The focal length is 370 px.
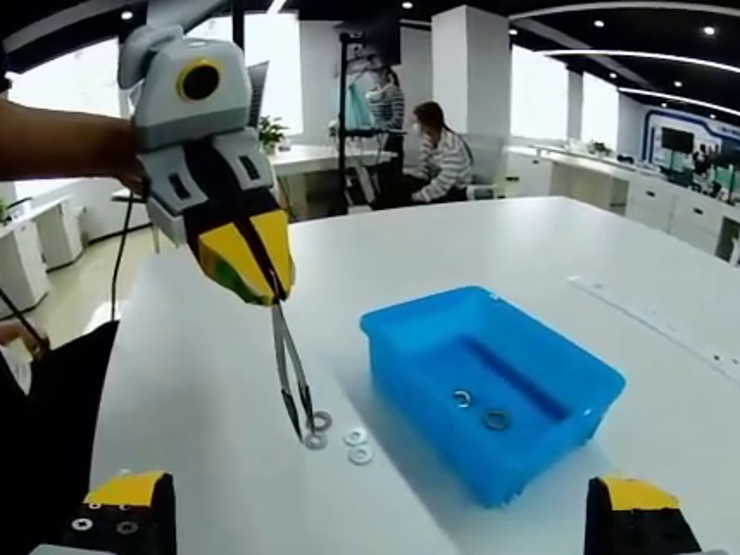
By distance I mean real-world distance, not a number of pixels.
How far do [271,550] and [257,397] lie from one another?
0.133 metres

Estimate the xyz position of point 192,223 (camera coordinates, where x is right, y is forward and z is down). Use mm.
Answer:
(-91, 171, -30)

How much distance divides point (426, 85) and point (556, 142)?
2.222m

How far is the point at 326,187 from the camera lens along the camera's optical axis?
2.726 metres

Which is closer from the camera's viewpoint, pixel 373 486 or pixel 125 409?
pixel 373 486

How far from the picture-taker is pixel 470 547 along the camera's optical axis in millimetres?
149

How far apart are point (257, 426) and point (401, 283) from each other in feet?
0.869

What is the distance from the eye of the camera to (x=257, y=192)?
0.197m

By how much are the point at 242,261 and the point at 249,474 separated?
13.7 centimetres

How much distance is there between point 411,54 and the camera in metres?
4.022

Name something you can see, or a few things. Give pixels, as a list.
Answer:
- tweezers (285, 338)

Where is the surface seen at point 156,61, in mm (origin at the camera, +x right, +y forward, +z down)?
(-126, 160, -132)

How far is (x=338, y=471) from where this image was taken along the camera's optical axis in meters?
0.204

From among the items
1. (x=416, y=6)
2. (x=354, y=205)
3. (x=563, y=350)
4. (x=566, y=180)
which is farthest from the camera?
(x=416, y=6)

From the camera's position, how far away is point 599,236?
0.666 meters

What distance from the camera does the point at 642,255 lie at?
568mm

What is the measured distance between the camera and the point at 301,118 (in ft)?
13.220

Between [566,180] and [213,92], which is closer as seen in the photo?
[213,92]
